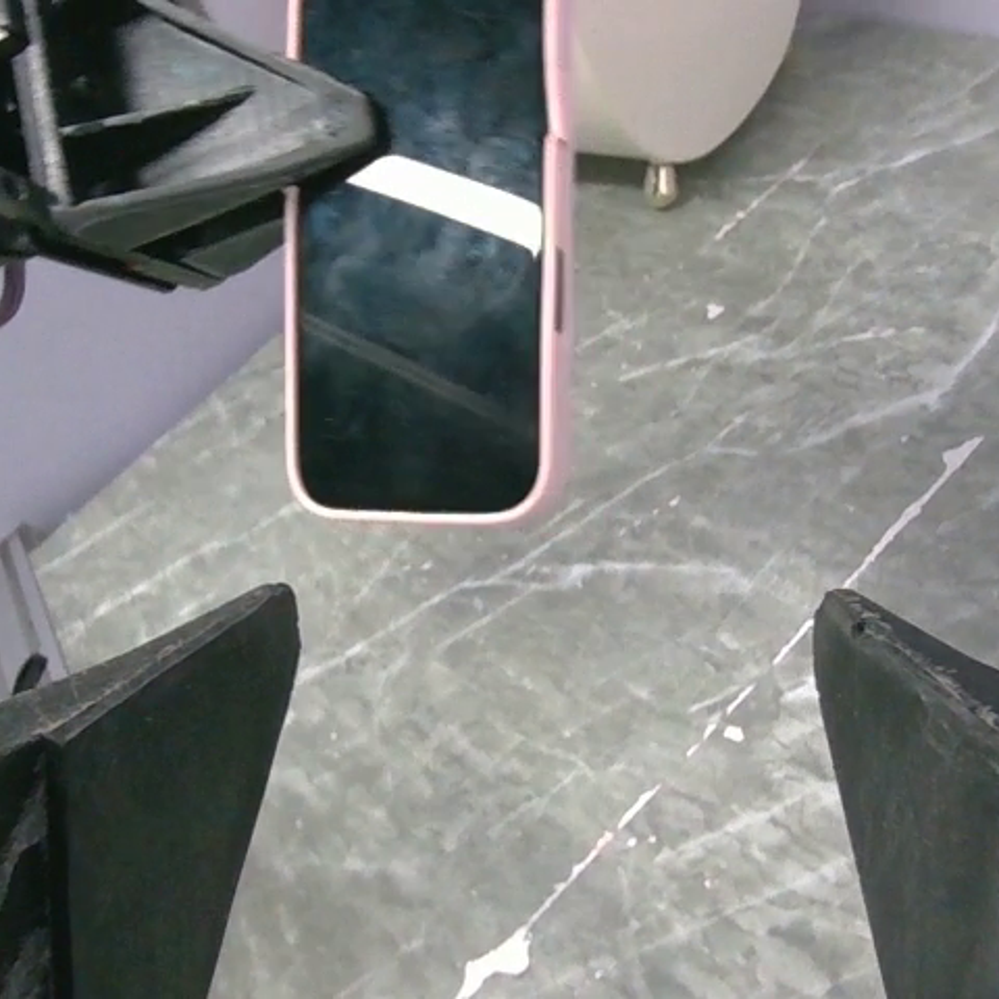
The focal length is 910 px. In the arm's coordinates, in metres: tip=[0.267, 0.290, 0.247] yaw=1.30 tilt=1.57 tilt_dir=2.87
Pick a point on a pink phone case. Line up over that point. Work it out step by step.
Pink phone case: at (394, 515)
Where the gripper would land: (835, 946)
Gap right in the image ≈ -0.056 m
Gap up in the image ≈ 0.056 m
Image right, in the arm's axes = (cos(yaw), sin(yaw)) = (cos(1.30), sin(1.30)) = (0.267, 0.964)
Image up, in the arm's axes = (-sin(yaw), cos(yaw)) = (-0.964, 0.267)
Move = gap right × image right + gap up × image up = -0.056 × (0.267, 0.964) + 0.056 × (-0.964, 0.267) = (-0.069, -0.039) m
Target = tip + move = (0.267, 0.290) + (-0.069, -0.039) = (0.198, 0.251) m
Distance to move = √((-0.069)² + (-0.039)²) = 0.079 m
Lined up before the move (within 0.02 m)? 0.079 ≥ 0.02, so no
